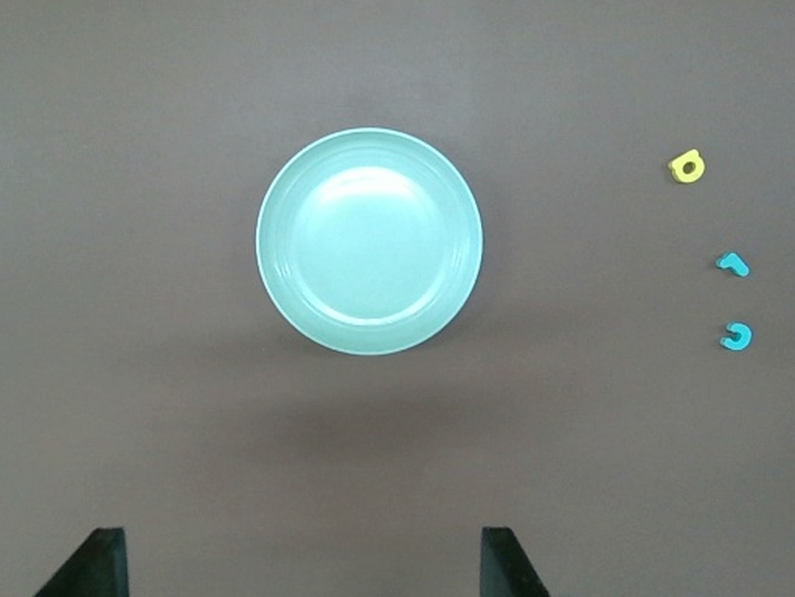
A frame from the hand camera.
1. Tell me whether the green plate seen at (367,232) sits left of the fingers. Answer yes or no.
no
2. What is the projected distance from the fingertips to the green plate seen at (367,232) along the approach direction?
Ignoring sideways offset, the green plate seen at (367,232) is ahead of the fingertips along the gripper's pointing direction by 39.0 cm.
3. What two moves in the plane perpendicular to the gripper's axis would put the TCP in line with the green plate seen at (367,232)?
The in-plane displacement from the gripper axis to the green plate seen at (367,232) amounts to 3.1 cm to the right and 10.1 cm up.
